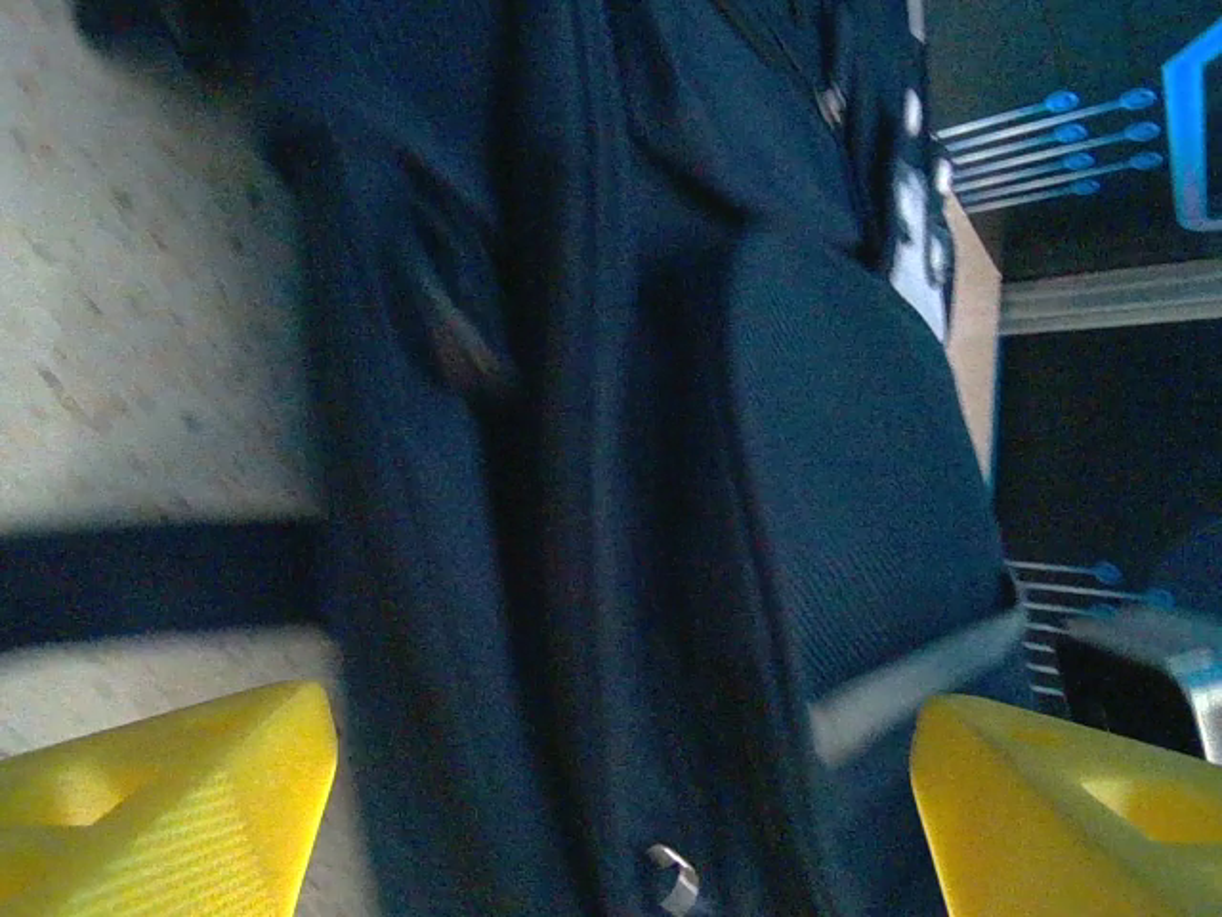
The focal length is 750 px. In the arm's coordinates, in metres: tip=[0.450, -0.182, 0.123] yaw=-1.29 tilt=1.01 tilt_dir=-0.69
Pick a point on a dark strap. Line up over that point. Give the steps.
Dark strap: pixel (155, 583)
Spot straight below the gripper: (224, 623)
Gap right in the image ≈ -0.013 m
Gap up in the image ≈ 0.010 m
Image right, in the arm's axes = (cos(yaw), sin(yaw)) = (cos(-1.29), sin(-1.29)) = (0.277, -0.961)
Image up, in the arm's axes = (-sin(yaw), cos(yaw)) = (0.961, 0.277)
Move = gap right × image right + gap up × image up = -0.013 × (0.277, -0.961) + 0.010 × (0.961, 0.277) = (0.006, 0.015) m
Target = tip + move = (0.450, -0.182) + (0.006, 0.015) = (0.456, -0.167) m
Distance to move = √(0.006² + 0.015²) = 0.016 m
Lined up before the move (within 0.02 m)? 0.016 < 0.02, so yes
